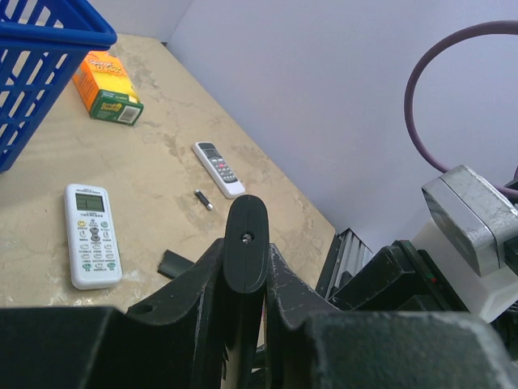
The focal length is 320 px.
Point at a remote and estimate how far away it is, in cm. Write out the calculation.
Position in the image: (95, 269)
Opposite edges: (68, 238), (114, 233)
Apparent size = √((114 − 68)² + (238 − 233)²) = 46 px
True size ≈ 4.8 cm
Depth = focal length × true size ÷ apparent size = 320 × 4.8 ÷ 46 = 33.4 cm
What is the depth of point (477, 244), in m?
0.135
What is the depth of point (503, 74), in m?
0.631
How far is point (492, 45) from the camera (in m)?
0.623
